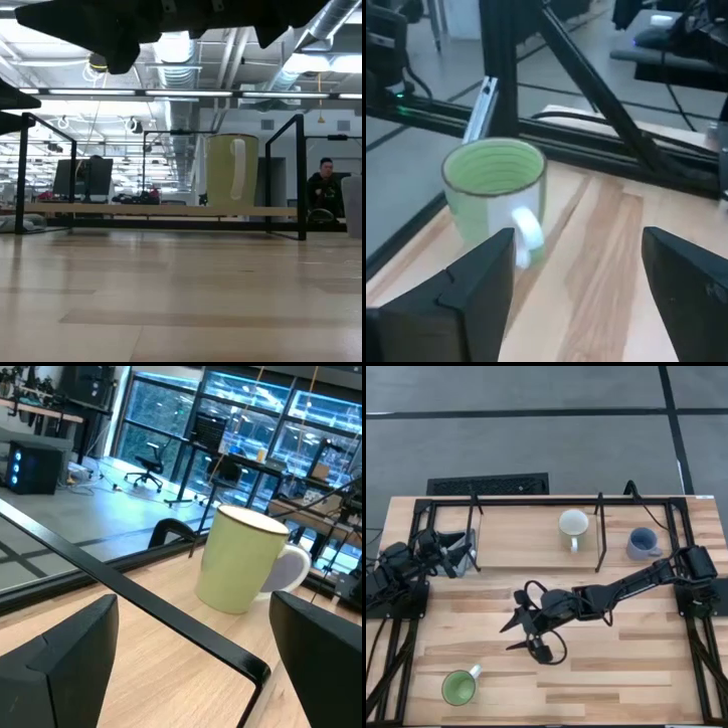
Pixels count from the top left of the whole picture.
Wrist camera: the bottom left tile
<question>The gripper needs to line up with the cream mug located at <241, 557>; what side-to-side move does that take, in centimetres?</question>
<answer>right: 7.9 cm</answer>
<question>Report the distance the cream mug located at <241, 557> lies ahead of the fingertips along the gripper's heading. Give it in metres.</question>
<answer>0.254 m</answer>
